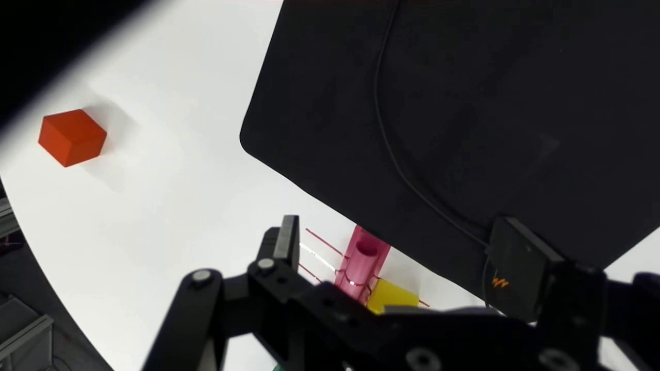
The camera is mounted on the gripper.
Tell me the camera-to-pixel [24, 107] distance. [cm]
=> 57 centimeters
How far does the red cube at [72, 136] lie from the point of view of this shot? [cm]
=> 49 centimeters
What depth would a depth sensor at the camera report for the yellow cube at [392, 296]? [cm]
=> 41 centimeters
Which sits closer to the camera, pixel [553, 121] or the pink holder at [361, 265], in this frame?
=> pixel [553, 121]
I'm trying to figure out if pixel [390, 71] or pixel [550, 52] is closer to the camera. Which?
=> pixel [550, 52]
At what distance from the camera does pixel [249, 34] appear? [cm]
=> 37 centimeters
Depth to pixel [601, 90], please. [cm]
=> 28 centimeters
